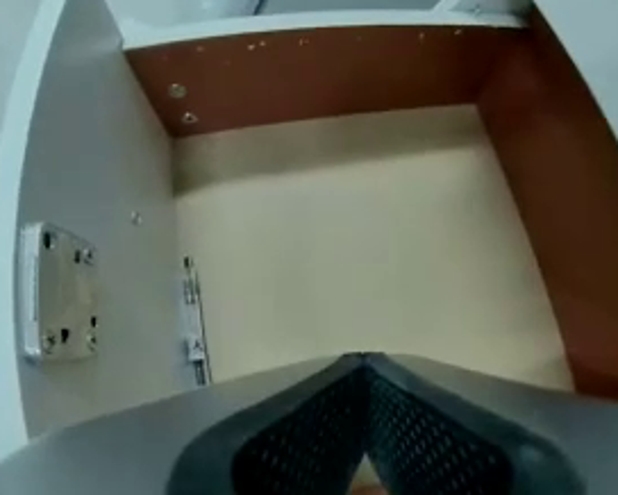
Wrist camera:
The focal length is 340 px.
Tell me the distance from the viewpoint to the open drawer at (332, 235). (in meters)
Its depth is about 0.238 meters.
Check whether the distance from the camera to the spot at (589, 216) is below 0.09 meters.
no
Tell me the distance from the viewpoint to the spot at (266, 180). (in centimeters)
I'd estimate 24.5 centimeters.
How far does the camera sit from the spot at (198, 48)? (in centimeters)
Somewhere near 17.0 centimeters.
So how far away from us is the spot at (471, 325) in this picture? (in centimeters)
That's 22.6 centimeters.
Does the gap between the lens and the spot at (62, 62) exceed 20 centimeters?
no
